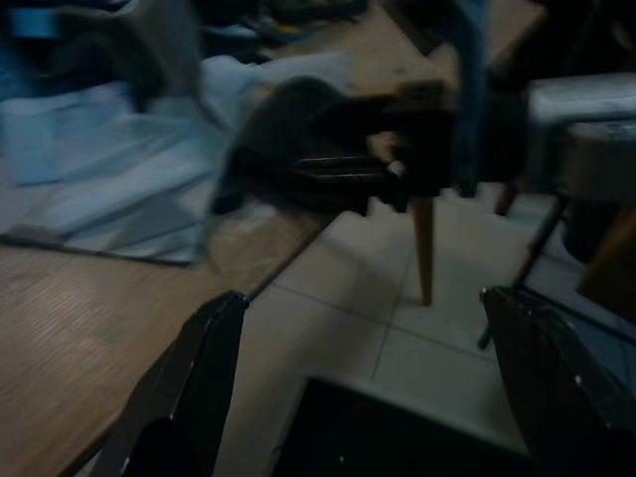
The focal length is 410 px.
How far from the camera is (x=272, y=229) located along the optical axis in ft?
0.82

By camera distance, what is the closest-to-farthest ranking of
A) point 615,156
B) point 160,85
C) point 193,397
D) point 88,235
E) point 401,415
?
point 193,397
point 615,156
point 88,235
point 160,85
point 401,415

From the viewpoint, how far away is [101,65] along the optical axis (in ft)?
1.03

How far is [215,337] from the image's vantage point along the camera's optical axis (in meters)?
0.09

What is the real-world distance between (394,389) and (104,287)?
76.2 cm

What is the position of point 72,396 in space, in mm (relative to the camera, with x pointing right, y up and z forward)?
(-109, -68, 174)

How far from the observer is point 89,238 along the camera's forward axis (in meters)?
0.23

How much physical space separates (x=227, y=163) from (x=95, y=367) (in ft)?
0.47

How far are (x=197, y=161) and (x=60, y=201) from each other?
0.277 feet

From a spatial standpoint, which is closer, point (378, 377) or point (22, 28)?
point (22, 28)

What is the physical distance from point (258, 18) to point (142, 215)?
1.024 feet

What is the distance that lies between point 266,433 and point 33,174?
69.2 centimetres

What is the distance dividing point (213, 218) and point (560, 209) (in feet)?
2.85

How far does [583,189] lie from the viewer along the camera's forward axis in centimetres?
19.8

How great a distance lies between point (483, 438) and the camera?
80.6 cm

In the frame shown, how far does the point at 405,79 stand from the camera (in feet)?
1.34

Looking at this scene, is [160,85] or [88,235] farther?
[160,85]

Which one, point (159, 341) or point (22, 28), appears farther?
point (22, 28)

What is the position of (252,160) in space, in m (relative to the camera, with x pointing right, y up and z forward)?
(-0.046, 0.049, 0.260)

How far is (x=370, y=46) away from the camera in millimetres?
463

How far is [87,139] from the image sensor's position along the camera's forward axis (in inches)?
10.54

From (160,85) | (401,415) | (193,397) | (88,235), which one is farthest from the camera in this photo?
(401,415)

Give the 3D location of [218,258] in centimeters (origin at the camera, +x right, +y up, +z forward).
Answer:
(-6.0, -1.2, 23.1)
